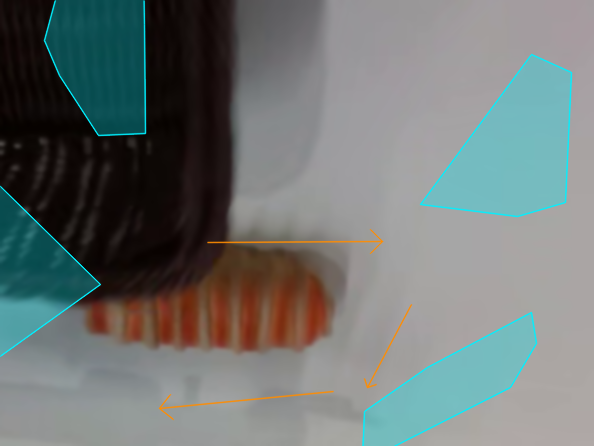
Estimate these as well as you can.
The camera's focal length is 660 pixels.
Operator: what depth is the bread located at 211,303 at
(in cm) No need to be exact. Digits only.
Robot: 41
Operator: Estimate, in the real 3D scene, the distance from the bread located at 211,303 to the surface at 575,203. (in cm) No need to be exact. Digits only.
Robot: 24
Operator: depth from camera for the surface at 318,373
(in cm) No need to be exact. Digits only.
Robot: 51
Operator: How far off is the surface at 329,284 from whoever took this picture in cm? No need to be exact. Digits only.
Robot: 45
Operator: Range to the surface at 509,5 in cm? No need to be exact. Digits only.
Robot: 35
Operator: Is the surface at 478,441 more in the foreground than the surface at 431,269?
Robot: No.
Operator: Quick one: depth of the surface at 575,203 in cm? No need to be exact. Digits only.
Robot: 42
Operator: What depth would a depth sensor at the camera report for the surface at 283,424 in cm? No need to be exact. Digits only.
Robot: 55
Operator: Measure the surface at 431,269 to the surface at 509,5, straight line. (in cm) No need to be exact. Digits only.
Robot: 18
